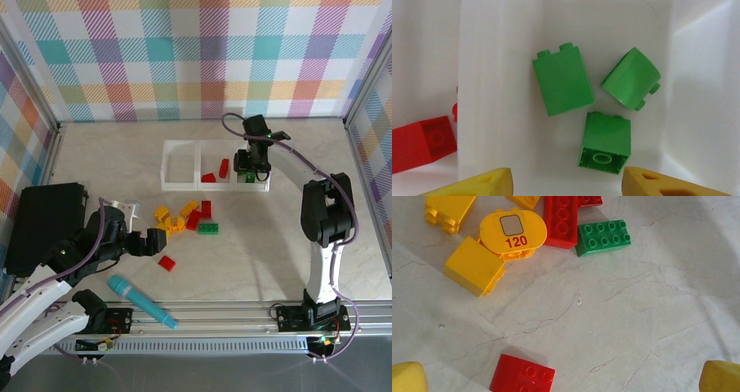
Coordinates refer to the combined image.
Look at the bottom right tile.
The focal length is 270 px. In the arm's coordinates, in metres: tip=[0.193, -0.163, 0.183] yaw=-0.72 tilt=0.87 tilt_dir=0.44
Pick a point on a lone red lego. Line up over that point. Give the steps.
Lone red lego: pixel (522, 379)
Going straight down, the gripper lands at: (478, 369)
Error right in the image ≈ 0.035 m
Error up in the image ≈ -0.009 m
Image right, in the arm's axes = (cos(yaw), sin(yaw)) = (cos(-0.72), sin(-0.72)) = (0.752, -0.659)
Image up, in the arm's axes = (-sin(yaw), cos(yaw)) = (0.659, 0.752)
Move = error right × image right + error up × image up = 0.035 × (0.752, -0.659) + (-0.009) × (0.659, 0.752) = (0.020, -0.030) m
Target = tip + move = (0.193, -0.163) + (0.020, -0.030) = (0.213, -0.193) m
Length of the move = √(0.020² + (-0.030)²) = 0.036 m
Already lined up (within 0.02 m)? 0.036 ≥ 0.02, so no
